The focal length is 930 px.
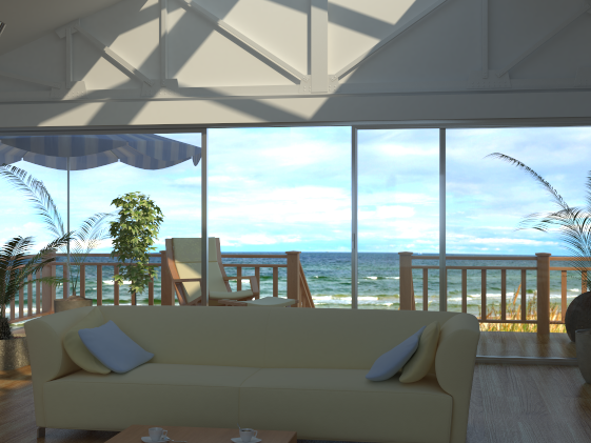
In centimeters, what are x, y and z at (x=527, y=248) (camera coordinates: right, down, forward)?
(189, 22, 761)

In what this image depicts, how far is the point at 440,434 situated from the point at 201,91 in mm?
4340

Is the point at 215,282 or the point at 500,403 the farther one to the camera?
the point at 215,282

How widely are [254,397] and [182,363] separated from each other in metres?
0.85

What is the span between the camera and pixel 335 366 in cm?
536

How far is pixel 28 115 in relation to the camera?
830cm

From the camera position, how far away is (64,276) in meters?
8.38

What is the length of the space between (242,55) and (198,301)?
85.6 inches

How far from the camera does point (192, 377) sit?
4.96m

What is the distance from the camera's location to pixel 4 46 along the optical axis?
826cm

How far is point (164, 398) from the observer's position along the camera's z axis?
16.0ft

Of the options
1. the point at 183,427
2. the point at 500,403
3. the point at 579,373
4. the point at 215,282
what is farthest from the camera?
the point at 215,282

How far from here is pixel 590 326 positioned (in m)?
7.53

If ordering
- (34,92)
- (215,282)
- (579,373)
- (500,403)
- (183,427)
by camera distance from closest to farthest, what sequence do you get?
1. (183,427)
2. (500,403)
3. (579,373)
4. (34,92)
5. (215,282)

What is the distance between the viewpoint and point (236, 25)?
26.4ft

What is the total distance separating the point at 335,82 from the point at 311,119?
372 millimetres

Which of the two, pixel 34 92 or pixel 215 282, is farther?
pixel 215 282

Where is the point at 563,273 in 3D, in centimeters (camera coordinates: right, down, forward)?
(216, 42, 756)

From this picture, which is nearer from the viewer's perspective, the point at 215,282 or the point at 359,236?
the point at 359,236

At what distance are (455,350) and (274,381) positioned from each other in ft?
3.11

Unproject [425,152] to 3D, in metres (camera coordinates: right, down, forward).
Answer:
(1.08, -0.58, 7.75)

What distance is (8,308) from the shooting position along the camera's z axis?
27.8 feet

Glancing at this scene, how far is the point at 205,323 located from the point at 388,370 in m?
1.31
